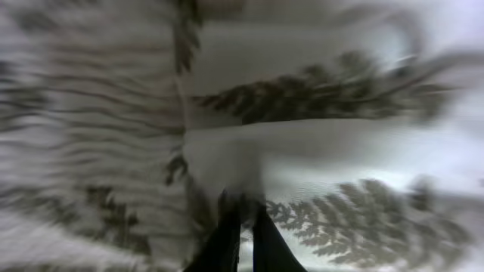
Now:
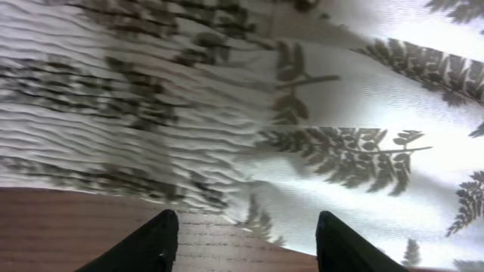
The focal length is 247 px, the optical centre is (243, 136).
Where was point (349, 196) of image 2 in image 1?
out of view
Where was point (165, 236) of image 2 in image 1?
on the gripper
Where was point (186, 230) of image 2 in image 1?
out of view
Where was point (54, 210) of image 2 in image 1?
out of view
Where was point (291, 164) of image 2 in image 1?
out of view
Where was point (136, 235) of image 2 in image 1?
on the gripper
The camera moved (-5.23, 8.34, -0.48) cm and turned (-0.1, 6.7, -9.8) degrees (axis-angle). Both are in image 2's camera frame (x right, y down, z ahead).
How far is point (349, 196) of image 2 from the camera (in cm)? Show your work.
Match in image 1: out of view, so can't triangulate
Depth ≈ 13.2 cm
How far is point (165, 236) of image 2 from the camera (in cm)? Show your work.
Match in image 1: it moves with the camera, so can't triangulate
Depth ≈ 8.5 cm
